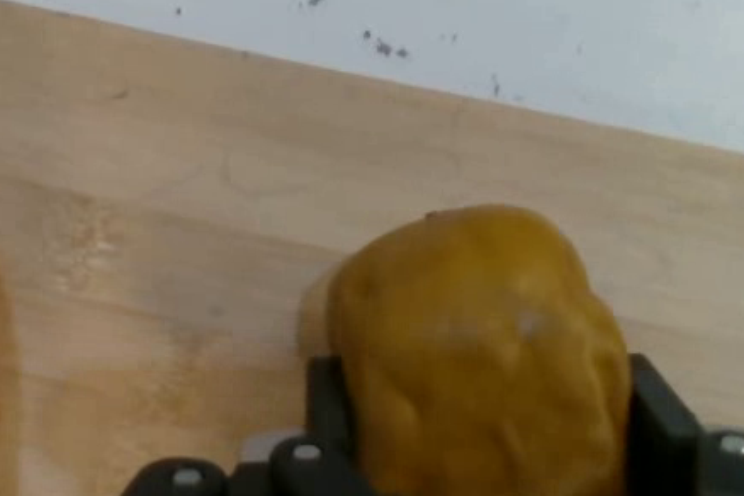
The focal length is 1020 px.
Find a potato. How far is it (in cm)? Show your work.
Position in the image: (479, 369)
Edge pixels: (354, 409), (631, 377)
Size in pixels = sqrt((631 - 354)**2 + (409 - 377)**2) = 279 px
Real size ~ 4.4 cm
Depth = focal length * real size / size in pixels = 1020 * 4.4 / 279 = 16.1 cm
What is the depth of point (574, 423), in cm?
15.7
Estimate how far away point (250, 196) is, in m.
0.246
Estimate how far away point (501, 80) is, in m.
0.272
